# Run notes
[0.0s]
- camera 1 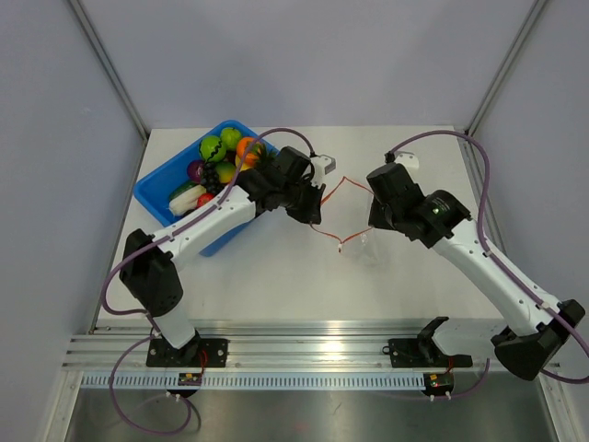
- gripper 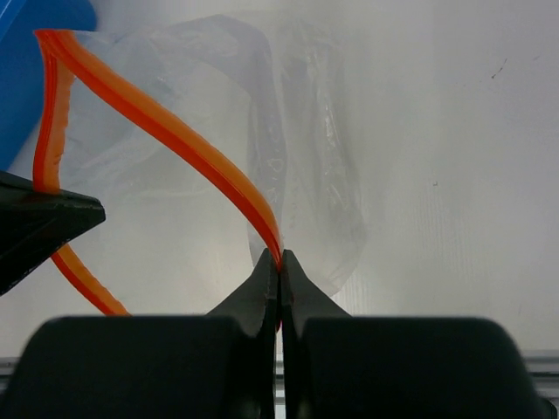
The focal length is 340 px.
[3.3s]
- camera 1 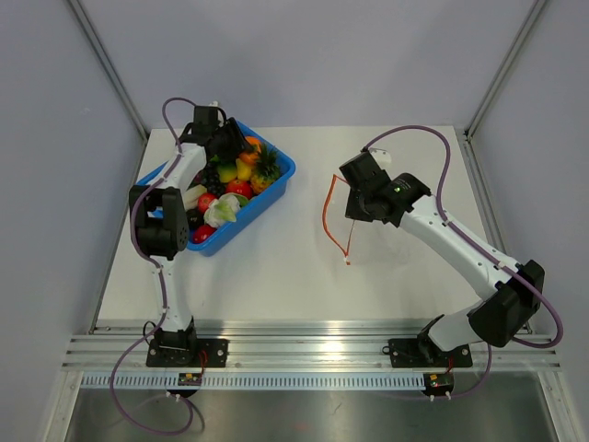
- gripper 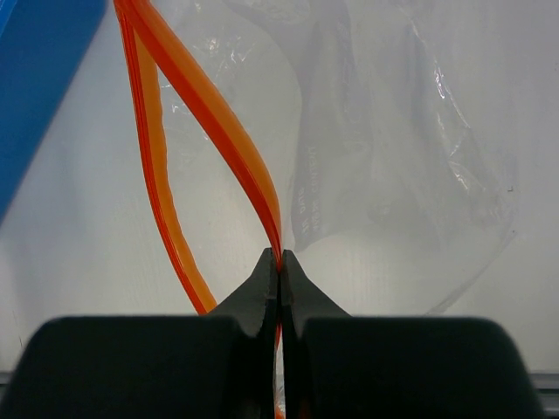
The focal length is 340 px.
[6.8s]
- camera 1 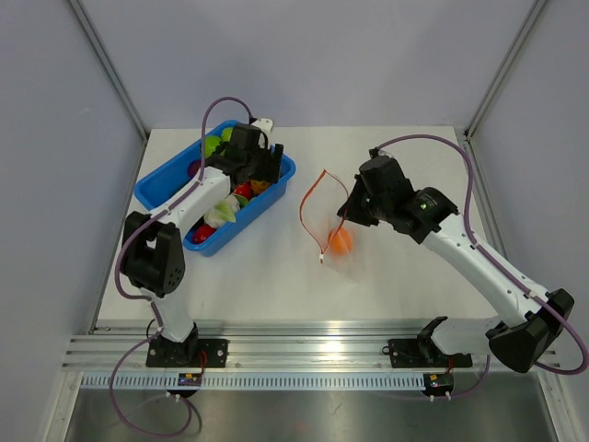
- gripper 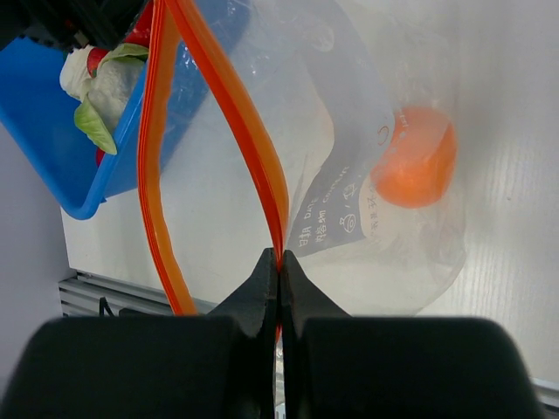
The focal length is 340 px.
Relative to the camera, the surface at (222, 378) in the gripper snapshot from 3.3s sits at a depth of 33 mm.
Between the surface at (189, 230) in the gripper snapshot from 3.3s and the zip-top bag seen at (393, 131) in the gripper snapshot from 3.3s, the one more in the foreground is the zip-top bag seen at (393, 131) in the gripper snapshot from 3.3s.
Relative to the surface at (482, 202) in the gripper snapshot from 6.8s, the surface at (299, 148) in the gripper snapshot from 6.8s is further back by 80 mm.
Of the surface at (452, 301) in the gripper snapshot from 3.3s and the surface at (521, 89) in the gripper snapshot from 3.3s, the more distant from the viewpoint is the surface at (452, 301) in the gripper snapshot from 3.3s.
